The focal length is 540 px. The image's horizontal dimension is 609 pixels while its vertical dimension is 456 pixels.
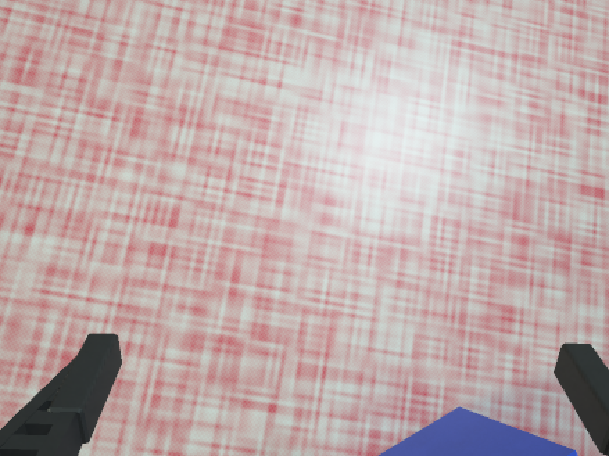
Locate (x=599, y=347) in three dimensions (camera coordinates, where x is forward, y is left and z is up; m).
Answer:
(0.252, -0.134, -0.054)

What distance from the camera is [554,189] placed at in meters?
0.261

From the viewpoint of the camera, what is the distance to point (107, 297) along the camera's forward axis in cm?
22.0

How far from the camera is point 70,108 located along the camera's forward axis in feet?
0.752

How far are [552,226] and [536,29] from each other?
10.3 cm

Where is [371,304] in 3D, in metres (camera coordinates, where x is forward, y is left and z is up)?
(0.238, -0.029, -0.033)

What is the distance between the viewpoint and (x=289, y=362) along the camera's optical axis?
22.8 cm

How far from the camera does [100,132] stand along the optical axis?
0.230 m

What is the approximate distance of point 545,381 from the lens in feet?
0.805

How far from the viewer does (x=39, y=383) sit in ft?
0.694

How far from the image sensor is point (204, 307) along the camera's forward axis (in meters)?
0.226

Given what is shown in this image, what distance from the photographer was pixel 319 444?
225 millimetres

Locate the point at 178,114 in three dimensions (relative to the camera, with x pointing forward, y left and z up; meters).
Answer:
(0.237, 0.056, 0.051)
